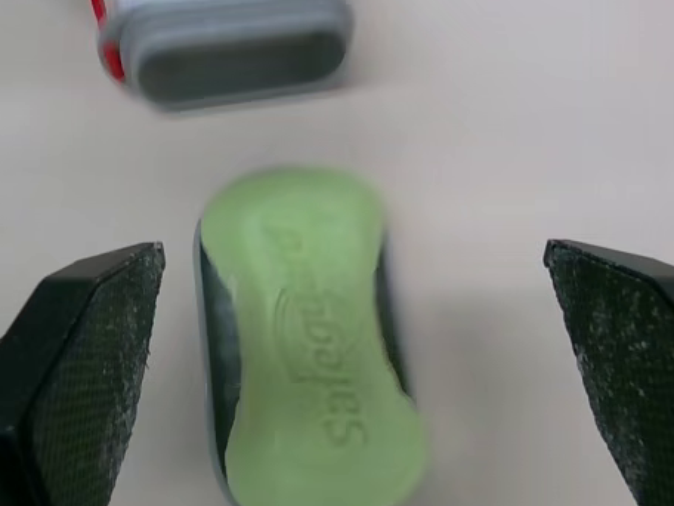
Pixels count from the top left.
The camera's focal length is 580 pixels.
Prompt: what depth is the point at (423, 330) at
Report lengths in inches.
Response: About 5.3 in.

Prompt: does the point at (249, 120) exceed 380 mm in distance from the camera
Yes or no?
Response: No.

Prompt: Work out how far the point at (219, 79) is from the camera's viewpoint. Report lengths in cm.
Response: About 15.1 cm.

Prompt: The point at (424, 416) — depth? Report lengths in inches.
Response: About 5.0 in.

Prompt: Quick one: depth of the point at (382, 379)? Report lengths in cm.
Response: About 12.8 cm.

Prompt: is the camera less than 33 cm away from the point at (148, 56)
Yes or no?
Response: Yes.

